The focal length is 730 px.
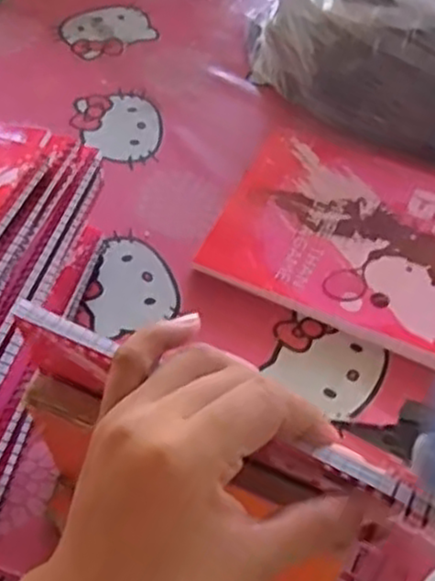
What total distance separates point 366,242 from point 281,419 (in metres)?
0.28

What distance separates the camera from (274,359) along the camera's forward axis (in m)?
0.46

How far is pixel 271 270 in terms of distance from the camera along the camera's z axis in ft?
1.59

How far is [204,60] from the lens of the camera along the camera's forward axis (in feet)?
2.08

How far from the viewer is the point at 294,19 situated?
1.881 ft

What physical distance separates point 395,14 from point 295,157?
121 mm

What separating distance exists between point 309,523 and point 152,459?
0.06 m

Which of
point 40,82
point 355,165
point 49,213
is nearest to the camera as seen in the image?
point 49,213

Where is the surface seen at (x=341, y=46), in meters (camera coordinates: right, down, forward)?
(0.095, -0.187, 0.549)

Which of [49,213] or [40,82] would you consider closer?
[49,213]

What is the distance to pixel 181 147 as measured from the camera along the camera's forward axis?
580mm

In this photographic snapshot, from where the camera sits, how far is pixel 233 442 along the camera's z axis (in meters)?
0.23

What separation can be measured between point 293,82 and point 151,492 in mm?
438

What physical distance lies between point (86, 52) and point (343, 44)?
238mm

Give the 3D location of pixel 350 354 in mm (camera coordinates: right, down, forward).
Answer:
(85, 40, 465)

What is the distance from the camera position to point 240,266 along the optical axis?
48.7 cm

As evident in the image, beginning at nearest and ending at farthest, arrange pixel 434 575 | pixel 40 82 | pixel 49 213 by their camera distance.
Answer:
pixel 434 575
pixel 49 213
pixel 40 82

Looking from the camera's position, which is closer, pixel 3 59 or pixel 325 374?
pixel 325 374

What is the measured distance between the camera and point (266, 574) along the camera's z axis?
248mm

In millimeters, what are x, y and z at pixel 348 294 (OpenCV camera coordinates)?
(85, 2, 471)

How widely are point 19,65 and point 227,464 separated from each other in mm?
511

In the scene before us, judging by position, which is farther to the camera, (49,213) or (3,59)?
(3,59)

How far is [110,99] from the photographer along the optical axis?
60.9cm
